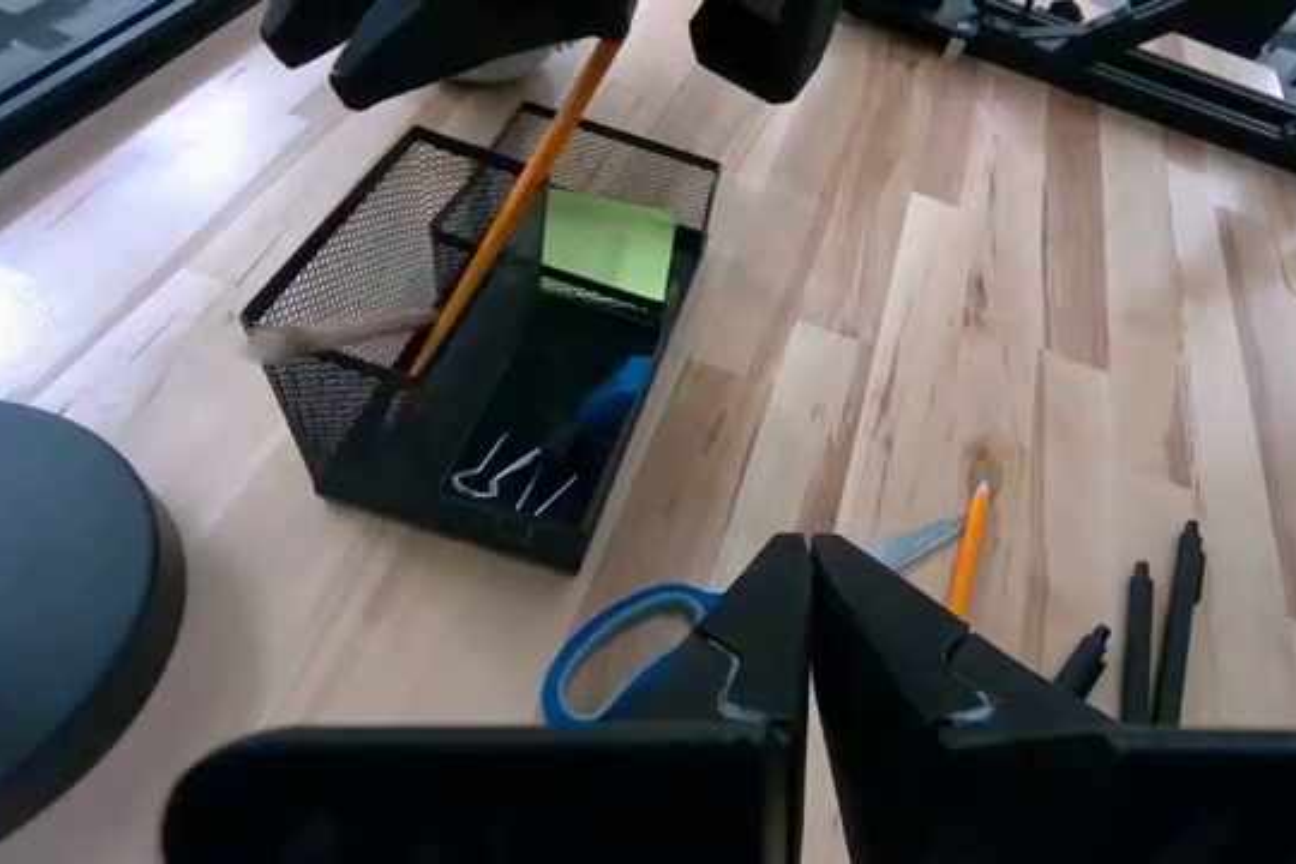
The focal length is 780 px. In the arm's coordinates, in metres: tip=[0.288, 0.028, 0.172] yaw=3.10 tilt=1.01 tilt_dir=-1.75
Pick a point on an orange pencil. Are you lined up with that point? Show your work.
Orange pencil: pixel (522, 188)
Spot straight below the gripper: (667, 830)
Offset right in the picture ≈ -0.072 m
Offset up in the picture ≈ 0.169 m
Picture right, in the arm's axes = (cos(yaw), sin(yaw)) = (cos(3.10), sin(3.10)) = (-0.999, 0.042)
Picture up, in the arm's axes = (-sin(yaw), cos(yaw)) = (-0.042, -0.999)
Move = offset right × picture right + offset up × picture up = -0.072 × (-0.999, 0.042) + 0.169 × (-0.042, -0.999) = (0.065, -0.172) m
New position = tip + move = (0.288, 0.028) + (0.065, -0.172) = (0.353, -0.144) m
Length of the move = √(0.065² + (-0.172)²) = 0.184 m
Lined up (within 0.02 m)? 0.184 ≥ 0.02, so no
